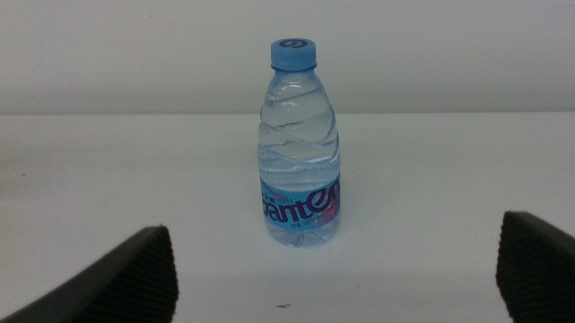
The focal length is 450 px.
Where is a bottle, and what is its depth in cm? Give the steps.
Pixel: (297, 150)
Endpoints: (259, 142), (338, 142)
Size in the image = 338 − 259 = 79 px
Physical size ≈ 5.8 cm
Distance from the camera = focal length × physical size ÷ size in the image = 450 × 5.8 ÷ 79 = 33.0 cm
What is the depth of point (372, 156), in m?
0.49
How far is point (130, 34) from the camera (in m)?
0.58
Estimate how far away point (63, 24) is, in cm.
57.7
